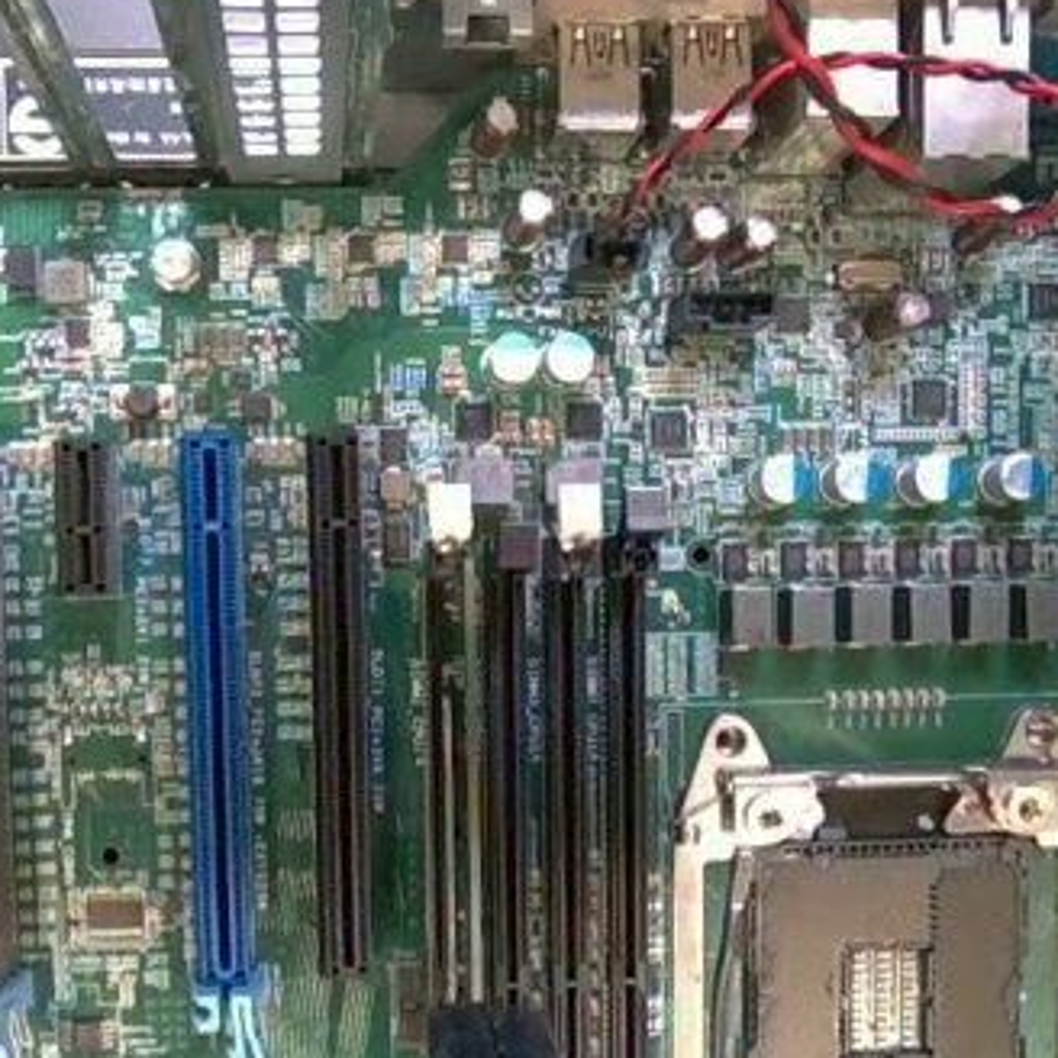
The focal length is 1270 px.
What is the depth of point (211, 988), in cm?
20.9
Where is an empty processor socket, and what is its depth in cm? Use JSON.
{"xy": [882, 988], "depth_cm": 22.5}
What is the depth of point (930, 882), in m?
0.225
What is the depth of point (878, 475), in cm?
21.5
